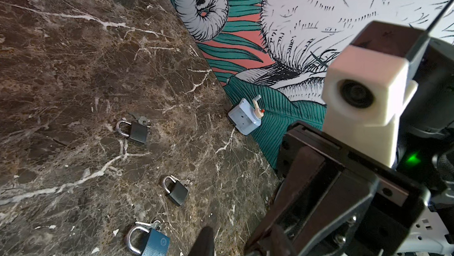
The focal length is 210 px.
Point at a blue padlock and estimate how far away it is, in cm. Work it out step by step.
Pixel: (153, 253)
Endpoints: (129, 229), (168, 249)
Size in the image = √((168 − 129)² + (249 − 229)²) = 44 px
Real size ≈ 6.1 cm
Depth = focal length × real size ÷ size in the image = 210 × 6.1 ÷ 44 = 29.1 cm
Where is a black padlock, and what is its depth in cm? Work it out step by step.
Pixel: (178, 192)
Endpoints: (163, 178), (185, 200)
Size in the image = √((185 − 163)² + (200 − 178)²) = 31 px
Real size ≈ 5.2 cm
Depth = focal length × real size ÷ size in the image = 210 × 5.2 ÷ 31 = 35.2 cm
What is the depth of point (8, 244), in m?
0.211
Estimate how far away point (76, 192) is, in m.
0.272
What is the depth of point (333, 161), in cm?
14.8
